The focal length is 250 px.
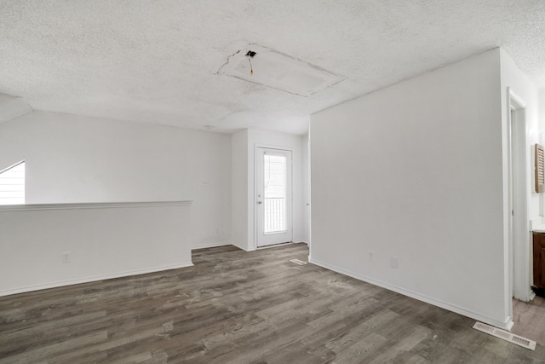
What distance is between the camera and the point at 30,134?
4.16 metres

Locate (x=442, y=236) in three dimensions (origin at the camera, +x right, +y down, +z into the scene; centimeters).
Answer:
(182, 58, 271)

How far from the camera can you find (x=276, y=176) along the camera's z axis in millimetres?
5773

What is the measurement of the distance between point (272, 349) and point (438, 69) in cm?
324

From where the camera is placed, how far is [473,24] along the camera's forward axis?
2039 millimetres

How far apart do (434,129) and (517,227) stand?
57.9 inches

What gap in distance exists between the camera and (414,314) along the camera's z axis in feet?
8.38

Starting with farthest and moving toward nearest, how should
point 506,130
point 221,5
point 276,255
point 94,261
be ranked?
point 276,255, point 94,261, point 506,130, point 221,5

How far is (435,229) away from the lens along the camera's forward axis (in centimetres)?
276

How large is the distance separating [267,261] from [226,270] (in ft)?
2.69

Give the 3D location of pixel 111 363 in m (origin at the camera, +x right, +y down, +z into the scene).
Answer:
(-1.19, 1.34, 1.87)

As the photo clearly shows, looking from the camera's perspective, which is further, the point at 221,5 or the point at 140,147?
the point at 140,147

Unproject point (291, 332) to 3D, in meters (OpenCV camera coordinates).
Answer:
(0.17, 1.35, 2.27)

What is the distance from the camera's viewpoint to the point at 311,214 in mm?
4387

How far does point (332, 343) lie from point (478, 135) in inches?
93.5

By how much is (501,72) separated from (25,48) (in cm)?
444

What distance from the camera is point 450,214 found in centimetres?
265

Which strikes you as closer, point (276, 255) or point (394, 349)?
point (394, 349)

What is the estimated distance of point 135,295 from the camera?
10.1ft

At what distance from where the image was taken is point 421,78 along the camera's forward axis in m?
2.92

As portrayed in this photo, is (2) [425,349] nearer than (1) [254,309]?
Yes

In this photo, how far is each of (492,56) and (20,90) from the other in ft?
18.1

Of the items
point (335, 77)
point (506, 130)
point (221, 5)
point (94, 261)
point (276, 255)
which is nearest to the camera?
point (221, 5)
